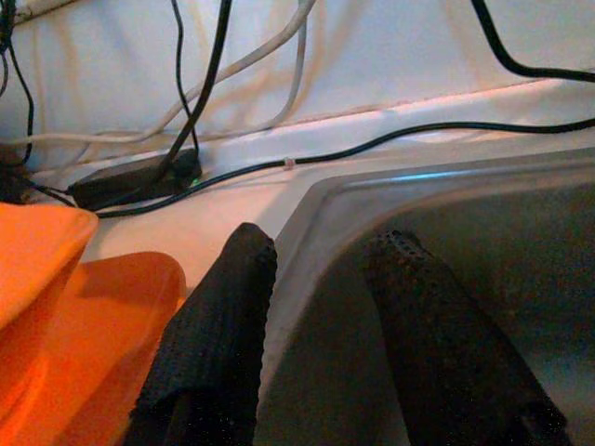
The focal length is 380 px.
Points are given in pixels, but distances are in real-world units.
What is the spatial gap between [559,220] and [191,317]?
0.25 m

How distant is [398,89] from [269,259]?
28.2 cm

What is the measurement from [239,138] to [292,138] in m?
0.06

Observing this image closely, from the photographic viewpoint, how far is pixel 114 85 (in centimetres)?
41.1

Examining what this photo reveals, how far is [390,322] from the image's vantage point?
0.08 m

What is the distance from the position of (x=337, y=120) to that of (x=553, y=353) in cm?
25.7

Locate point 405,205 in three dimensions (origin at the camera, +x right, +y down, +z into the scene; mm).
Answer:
(73, -8, 248)

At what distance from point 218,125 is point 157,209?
0.350 ft

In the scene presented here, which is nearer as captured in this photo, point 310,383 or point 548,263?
point 310,383

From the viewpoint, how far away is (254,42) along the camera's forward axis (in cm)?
33.7

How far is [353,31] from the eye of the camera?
31.0cm

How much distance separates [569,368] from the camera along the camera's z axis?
0.27 meters

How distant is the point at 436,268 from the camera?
77 millimetres

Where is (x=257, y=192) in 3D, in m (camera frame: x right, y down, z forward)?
(-0.035, -0.022, 0.331)

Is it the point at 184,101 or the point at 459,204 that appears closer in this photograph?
the point at 459,204

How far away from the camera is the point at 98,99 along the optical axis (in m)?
0.43

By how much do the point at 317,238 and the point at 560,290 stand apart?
17.2cm

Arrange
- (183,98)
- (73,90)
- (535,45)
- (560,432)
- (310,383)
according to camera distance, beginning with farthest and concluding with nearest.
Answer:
(73,90)
(183,98)
(535,45)
(310,383)
(560,432)

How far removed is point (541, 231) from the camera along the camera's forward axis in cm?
23.8

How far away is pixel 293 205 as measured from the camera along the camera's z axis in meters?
0.29

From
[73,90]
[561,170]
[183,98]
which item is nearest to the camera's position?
[561,170]

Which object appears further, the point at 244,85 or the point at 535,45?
the point at 244,85

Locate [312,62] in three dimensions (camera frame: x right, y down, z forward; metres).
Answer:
(0.015, -0.139, 0.332)
